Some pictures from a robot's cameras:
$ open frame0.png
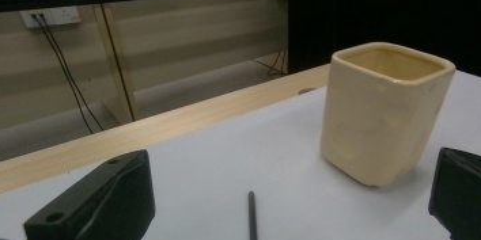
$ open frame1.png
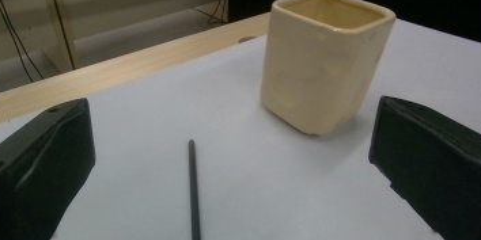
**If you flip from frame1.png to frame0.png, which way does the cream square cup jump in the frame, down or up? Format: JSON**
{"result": "down"}

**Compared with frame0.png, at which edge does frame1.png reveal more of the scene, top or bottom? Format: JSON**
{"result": "bottom"}

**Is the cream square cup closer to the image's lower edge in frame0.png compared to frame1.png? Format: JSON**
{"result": "yes"}

